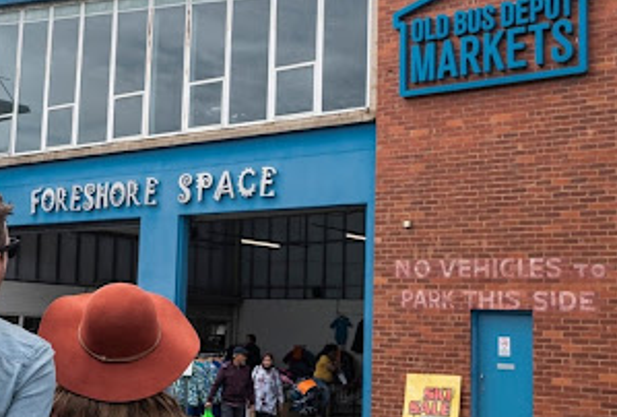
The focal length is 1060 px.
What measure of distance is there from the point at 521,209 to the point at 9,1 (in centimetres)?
1191

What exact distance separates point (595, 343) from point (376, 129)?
4334 mm

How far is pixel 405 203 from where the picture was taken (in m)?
14.9

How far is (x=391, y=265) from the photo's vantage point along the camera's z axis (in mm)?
14935

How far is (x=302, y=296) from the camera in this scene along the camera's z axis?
30.8 meters

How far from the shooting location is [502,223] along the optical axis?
14.0 meters

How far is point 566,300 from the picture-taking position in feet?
43.9

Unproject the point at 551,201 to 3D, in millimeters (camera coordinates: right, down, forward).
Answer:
(3016, -93, 13633)

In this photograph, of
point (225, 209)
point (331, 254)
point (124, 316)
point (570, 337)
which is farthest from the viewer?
point (331, 254)

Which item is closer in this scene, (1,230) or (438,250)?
(1,230)

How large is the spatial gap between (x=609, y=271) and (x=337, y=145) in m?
4.57

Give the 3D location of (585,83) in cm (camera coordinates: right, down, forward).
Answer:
(340, -155, 1357)

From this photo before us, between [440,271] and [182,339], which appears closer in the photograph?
[182,339]

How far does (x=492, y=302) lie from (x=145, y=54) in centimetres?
816

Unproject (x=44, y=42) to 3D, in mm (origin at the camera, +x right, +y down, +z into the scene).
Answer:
(-5208, -3289, 20421)

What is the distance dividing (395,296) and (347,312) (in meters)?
14.6

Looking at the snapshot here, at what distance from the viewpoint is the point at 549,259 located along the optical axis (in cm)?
1359

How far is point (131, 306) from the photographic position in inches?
97.1

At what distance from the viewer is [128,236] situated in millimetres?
31660

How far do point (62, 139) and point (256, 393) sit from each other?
6.82 meters

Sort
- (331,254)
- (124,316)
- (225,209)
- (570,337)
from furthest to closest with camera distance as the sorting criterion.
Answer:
(331,254), (225,209), (570,337), (124,316)

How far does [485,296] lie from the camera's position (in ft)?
46.0

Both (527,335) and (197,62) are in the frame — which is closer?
(527,335)
